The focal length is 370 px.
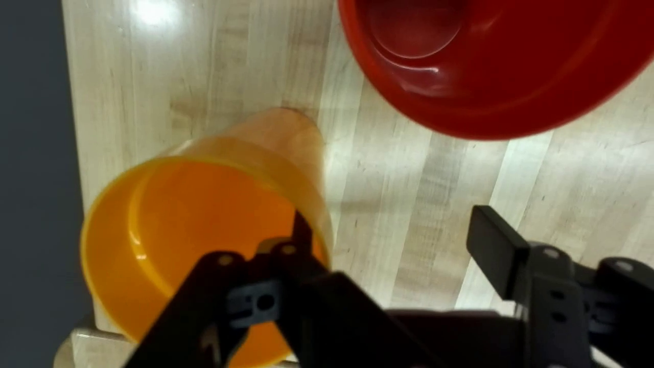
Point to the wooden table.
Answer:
[388,204]

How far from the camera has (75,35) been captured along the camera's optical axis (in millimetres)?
250

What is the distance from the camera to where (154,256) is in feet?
0.572

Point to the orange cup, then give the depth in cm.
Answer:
[189,204], 19.6 cm

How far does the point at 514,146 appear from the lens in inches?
10.26

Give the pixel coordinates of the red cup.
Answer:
(490, 72)

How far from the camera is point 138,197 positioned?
0.162 m

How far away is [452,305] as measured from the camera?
308mm

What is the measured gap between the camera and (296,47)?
24.0 centimetres

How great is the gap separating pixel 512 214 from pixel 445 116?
18.9 cm

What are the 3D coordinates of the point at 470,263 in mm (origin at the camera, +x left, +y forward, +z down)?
(-112, 292, 62)

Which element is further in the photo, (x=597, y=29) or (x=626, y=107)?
(x=626, y=107)

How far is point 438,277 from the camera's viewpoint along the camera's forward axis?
296 millimetres

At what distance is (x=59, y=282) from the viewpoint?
1.127 feet

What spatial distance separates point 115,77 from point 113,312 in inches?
6.75

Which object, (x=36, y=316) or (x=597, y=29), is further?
(x=36, y=316)

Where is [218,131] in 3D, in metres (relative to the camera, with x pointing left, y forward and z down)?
(0.076, 0.261, -0.037)

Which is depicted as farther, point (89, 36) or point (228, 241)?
point (89, 36)

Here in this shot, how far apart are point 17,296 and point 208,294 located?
37.2cm

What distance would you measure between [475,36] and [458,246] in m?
0.149
